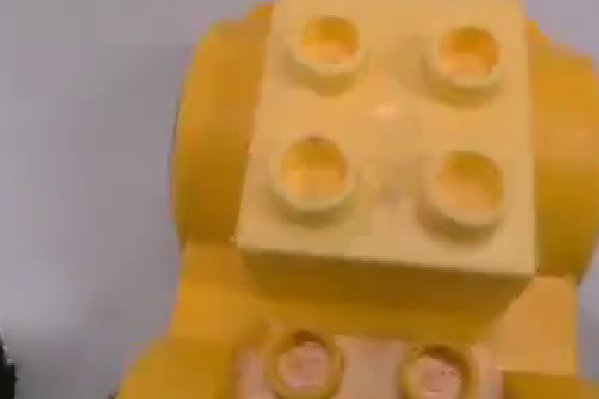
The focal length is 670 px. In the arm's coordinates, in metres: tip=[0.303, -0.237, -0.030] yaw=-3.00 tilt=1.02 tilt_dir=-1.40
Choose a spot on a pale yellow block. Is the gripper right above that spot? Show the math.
Pale yellow block: pixel (391, 133)
Going straight down, the gripper lands at: (334, 348)
Error right in the picture ≈ 0.009 m
Error up in the picture ≈ 0.018 m
Picture right, in the arm's axes = (cos(yaw), sin(yaw)) = (cos(-3.00), sin(-3.00)) = (-0.990, -0.141)
Picture up, in the arm's axes = (-sin(yaw), cos(yaw)) = (0.141, -0.990)
Move = error right × picture right + error up × picture up = 0.009 × (-0.990, -0.141) + 0.018 × (0.141, -0.990) = (-0.006, -0.019) m
Goal = tip + move = (0.303, -0.237) + (-0.006, -0.019) = (0.297, -0.256) m
Distance to move = √((-0.006)² + (-0.019)²) = 0.01992 m
Lined up (within 0.02 m)? 0.01992 < 0.02, so yes
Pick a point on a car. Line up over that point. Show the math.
Car: pixel (217, 152)
Going straight down, the gripper lands at: (334, 348)
Error right in the picture ≈ -0.013 m
Error up in the picture ≈ 0.020 m
Picture right, in the arm's axes = (cos(yaw), sin(yaw)) = (cos(-3.00), sin(-3.00)) = (-0.990, -0.141)
Picture up, in the arm's axes = (-sin(yaw), cos(yaw)) = (0.141, -0.990)
Move = error right × picture right + error up × picture up = -0.013 × (-0.990, -0.141) + 0.020 × (0.141, -0.990) = (0.016, -0.018) m
Goal = tip + move = (0.303, -0.237) + (0.016, -0.018) = (0.319, -0.255) m
Distance to move = √(0.016² + (-0.018)²) = 0.024 m
Lined up to begin with (within 0.02 m)? 0.024 ≥ 0.02, so no
